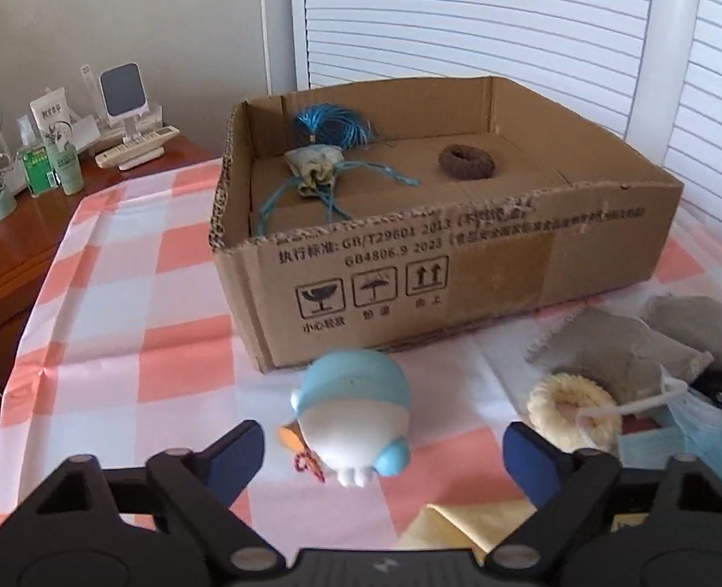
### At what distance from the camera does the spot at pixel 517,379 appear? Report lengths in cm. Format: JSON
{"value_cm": 20.9}

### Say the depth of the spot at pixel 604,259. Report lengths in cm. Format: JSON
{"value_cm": 22.3}

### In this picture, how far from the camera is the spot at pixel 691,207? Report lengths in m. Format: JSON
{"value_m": 0.381}

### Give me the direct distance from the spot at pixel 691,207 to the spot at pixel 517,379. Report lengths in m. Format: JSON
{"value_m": 0.358}

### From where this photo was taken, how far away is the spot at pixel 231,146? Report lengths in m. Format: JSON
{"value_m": 0.270}

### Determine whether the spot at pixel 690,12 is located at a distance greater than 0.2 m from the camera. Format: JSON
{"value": true}

